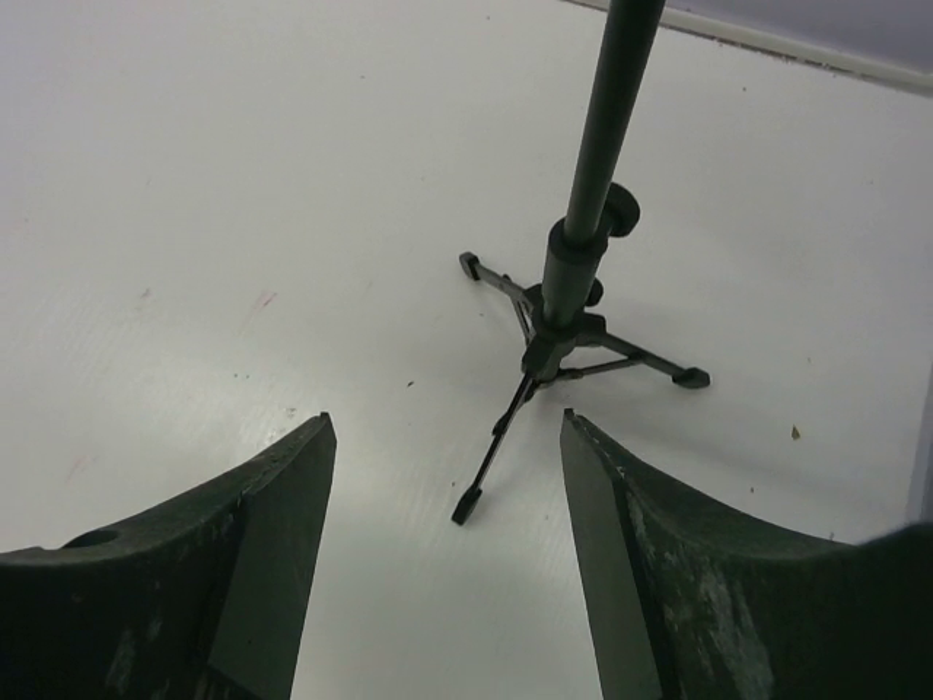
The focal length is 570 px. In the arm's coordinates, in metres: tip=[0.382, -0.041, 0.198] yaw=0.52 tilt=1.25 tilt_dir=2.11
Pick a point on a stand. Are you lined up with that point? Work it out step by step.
Stand: pixel (588, 218)
Where the gripper would land, going straight down: (471, 508)
Gap right in the picture ~ 0.041 m
Gap up in the picture ~ 0.061 m
Picture right, in the arm's axes = (cos(yaw), sin(yaw)) = (cos(0.52), sin(0.52)) = (0.868, 0.497)
Picture up, in the arm's axes = (-sin(yaw), cos(yaw)) = (-0.497, 0.868)
Move = gap right * picture right + gap up * picture up = 0.041 * (0.868, 0.497) + 0.061 * (-0.497, 0.868) = (0.005, 0.073) m
Goal = tip + move = (0.382, -0.041) + (0.005, 0.073) = (0.387, 0.032) m
Length of the move = sqrt(0.005**2 + 0.073**2) = 0.073 m
Lined up (within 0.02 m)? 0.073 >= 0.02, so no
